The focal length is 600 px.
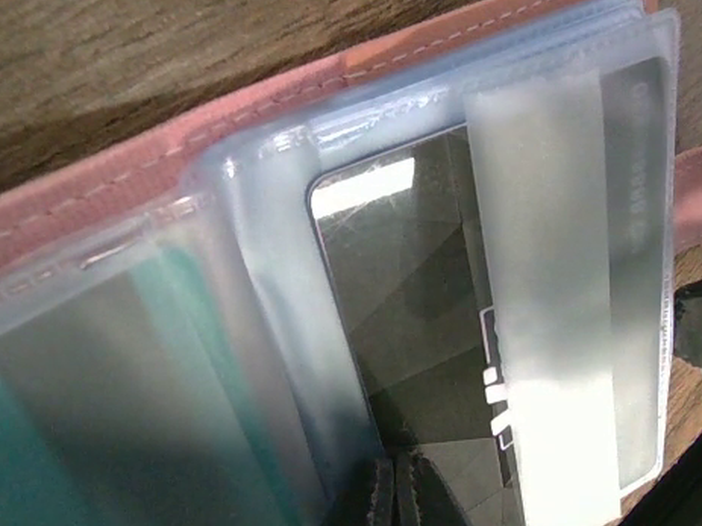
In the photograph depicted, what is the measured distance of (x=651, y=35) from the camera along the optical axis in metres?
0.07

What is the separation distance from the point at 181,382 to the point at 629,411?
0.260 feet

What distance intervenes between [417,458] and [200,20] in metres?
0.07

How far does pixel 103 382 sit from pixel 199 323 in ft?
0.03

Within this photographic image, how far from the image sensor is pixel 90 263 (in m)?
0.05

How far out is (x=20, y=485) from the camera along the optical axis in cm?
5.4

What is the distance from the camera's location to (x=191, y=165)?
62mm

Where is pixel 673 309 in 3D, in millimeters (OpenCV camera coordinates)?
(60, 9, 106)

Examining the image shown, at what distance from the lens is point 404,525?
6.9 centimetres

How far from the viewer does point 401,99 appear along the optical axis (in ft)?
0.22

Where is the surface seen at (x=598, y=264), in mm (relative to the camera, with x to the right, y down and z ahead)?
(36, 0, 84)

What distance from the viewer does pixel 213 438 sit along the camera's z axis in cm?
6.6

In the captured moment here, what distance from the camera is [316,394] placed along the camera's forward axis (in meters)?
0.08

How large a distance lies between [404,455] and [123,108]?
0.06 metres

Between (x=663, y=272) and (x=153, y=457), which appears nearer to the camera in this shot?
(x=153, y=457)

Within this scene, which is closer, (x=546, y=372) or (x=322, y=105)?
(x=322, y=105)

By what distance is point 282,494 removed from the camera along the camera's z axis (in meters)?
0.08

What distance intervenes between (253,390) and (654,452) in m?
0.09

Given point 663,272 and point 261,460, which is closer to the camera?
point 261,460

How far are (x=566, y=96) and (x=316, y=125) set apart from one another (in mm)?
31

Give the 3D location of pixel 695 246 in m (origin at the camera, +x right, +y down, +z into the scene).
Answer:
(0.074, -0.004, 0.123)
